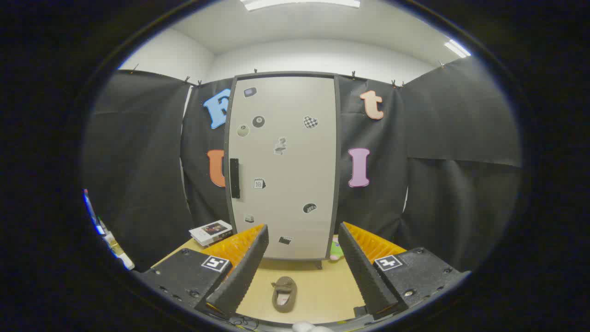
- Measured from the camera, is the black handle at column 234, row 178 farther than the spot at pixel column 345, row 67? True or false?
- false
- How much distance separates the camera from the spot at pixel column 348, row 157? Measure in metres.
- 1.156 m
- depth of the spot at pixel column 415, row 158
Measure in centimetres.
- 84.8 cm
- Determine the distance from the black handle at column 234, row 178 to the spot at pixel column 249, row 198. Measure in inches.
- 3.7 in
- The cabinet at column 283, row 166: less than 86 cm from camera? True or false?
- true
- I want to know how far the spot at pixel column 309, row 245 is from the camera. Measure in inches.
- 20.5 in
